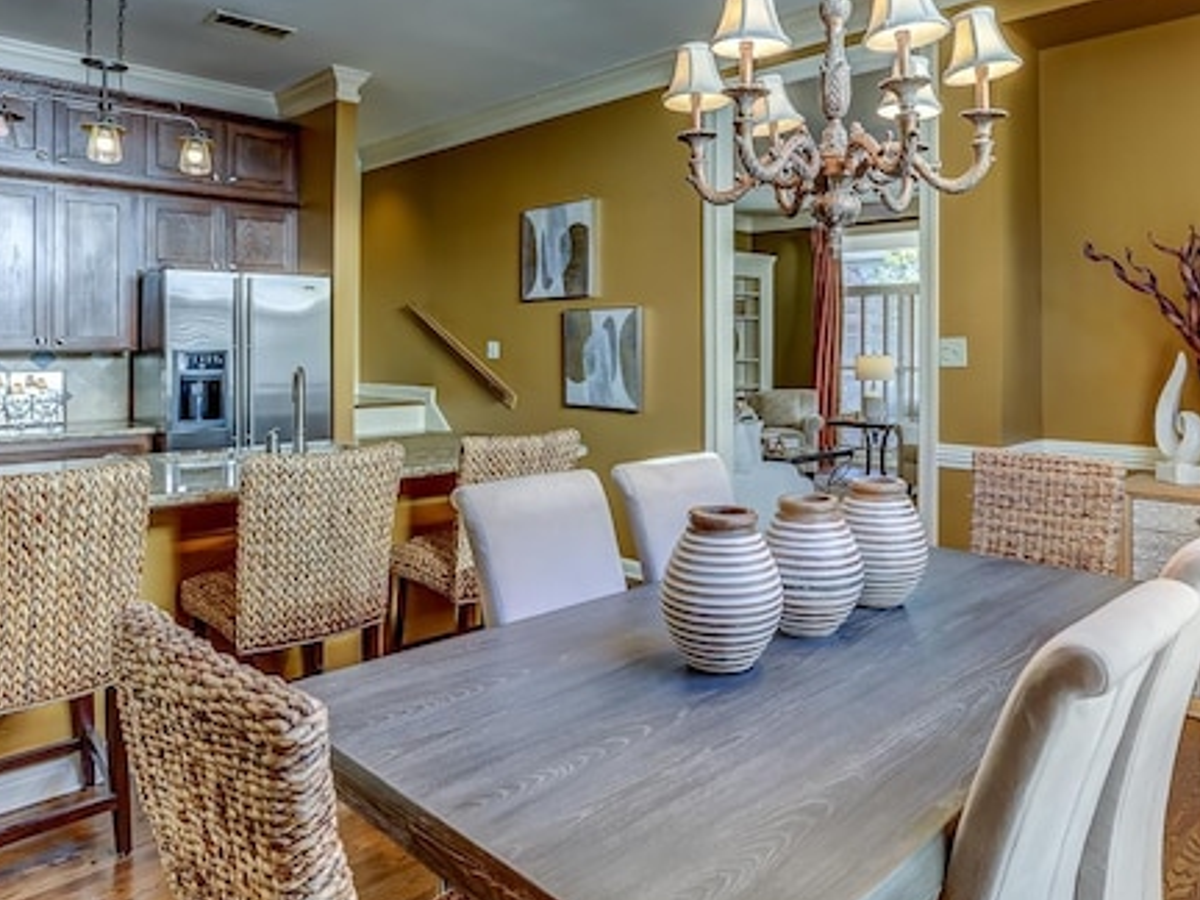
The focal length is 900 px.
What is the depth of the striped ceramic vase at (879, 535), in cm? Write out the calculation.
Opposite edges: (874, 477), (897, 608)
Real size ≈ 27.4 cm
Apparent size = sqrt((897 - 874)^2 + (608 - 477)^2) = 133 px
Depth = focal length * real size / apparent size = 900 * 27.4 / 133 = 185.4 cm
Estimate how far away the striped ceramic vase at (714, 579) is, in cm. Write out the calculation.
Opposite edges: (722, 505), (722, 674)
Real size ≈ 28.4 cm
Apparent size = 674 - 505 = 169 px
Depth = focal length * real size / apparent size = 900 * 28.4 / 169 = 151.2 cm
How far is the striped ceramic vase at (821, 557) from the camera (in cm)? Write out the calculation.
Opposite edges: (807, 494), (826, 636)
Real size ≈ 26.9 cm
Apparent size = sqrt((826 - 807)^2 + (636 - 494)^2) = 143 px
Depth = focal length * real size / apparent size = 900 * 26.9 / 143 = 169.3 cm
